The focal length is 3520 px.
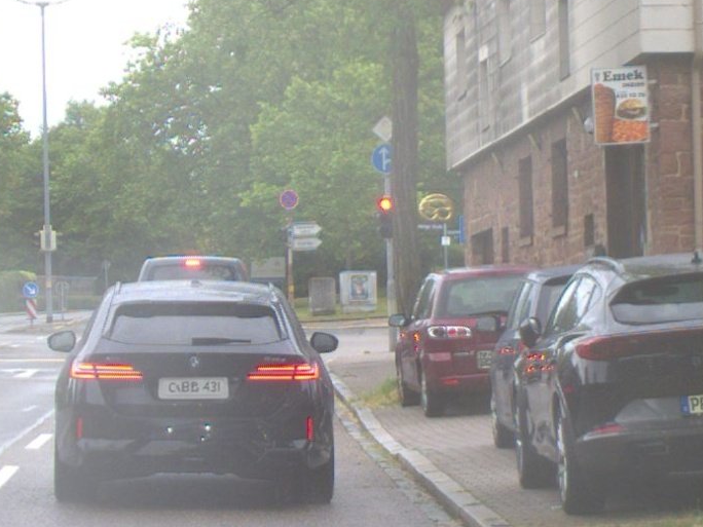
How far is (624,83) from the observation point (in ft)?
133

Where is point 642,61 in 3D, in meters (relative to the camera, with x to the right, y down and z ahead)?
(3.35, -2.31, 40.68)

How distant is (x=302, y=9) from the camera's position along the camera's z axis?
1746 inches

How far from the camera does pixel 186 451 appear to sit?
22688 mm

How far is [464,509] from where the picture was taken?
22.6m

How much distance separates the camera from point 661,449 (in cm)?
2038

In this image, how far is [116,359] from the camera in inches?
903

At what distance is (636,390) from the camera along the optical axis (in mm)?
20321

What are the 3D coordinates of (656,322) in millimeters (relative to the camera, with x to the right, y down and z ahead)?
(1751, 336, 20337)

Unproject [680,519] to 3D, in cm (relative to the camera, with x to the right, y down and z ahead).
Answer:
(185, 143, 1987)

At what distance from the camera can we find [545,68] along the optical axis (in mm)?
52531

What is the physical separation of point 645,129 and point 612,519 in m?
20.9

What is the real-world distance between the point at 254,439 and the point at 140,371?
34.0 inches

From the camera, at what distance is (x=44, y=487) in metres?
24.4
